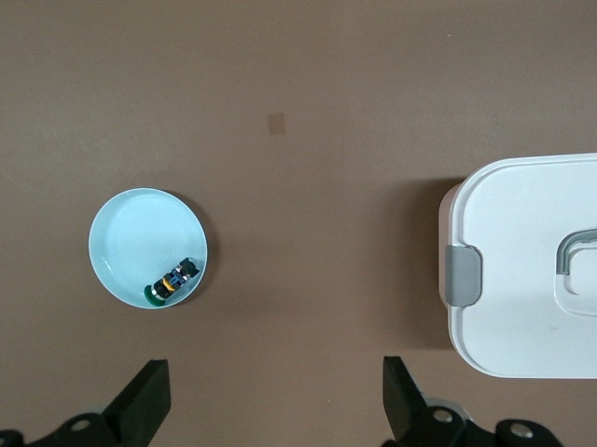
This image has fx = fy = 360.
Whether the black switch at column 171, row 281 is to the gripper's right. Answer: No
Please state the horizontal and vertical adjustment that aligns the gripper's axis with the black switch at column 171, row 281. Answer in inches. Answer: The gripper should go 7.0 inches to the left and 1.9 inches down.
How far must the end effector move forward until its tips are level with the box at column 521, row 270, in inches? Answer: Close to 8.1 inches.
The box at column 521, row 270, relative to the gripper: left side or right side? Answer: I'd say right.
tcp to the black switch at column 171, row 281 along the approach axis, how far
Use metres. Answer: 0.355 metres along the approach axis.
